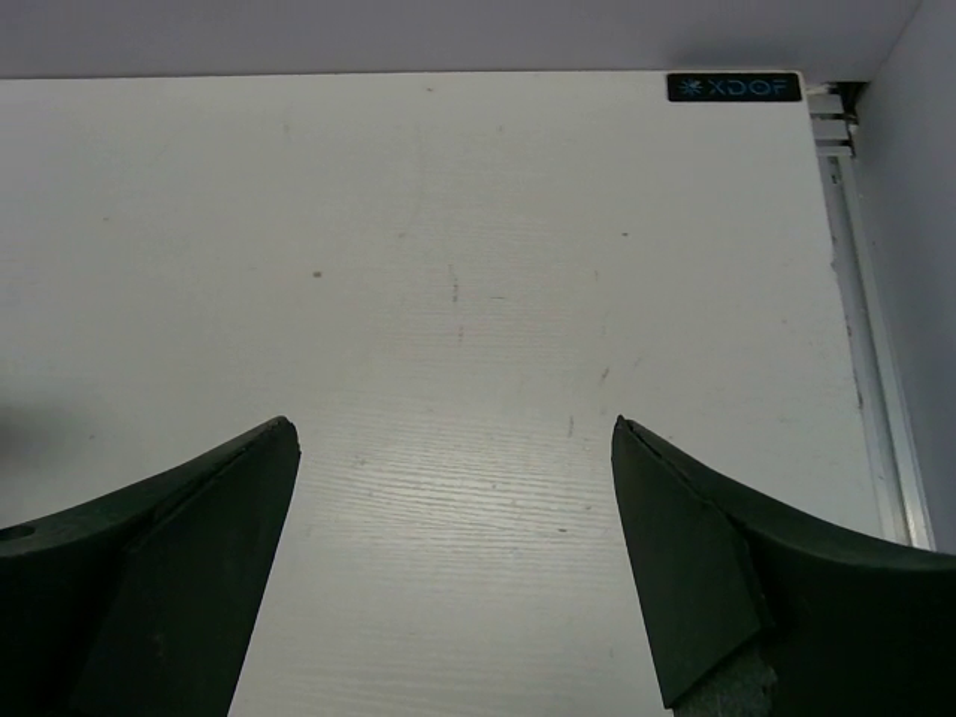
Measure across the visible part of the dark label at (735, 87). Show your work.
Actual size ≈ 10.9 cm
Edge pixels: (668, 87), (799, 87)
Size in pixels = 799 - 668 = 131 px
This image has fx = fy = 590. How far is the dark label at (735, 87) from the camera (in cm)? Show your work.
Distance from the camera = focal length × actual size / size in pixels = 590 × 10.9 / 131 = 49.1 cm
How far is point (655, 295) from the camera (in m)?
0.428
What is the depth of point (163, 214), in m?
0.500
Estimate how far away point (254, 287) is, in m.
0.462
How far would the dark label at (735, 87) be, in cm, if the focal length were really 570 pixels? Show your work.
Distance from the camera = focal length × actual size / size in pixels = 570 × 10.9 / 131 = 47.4 cm
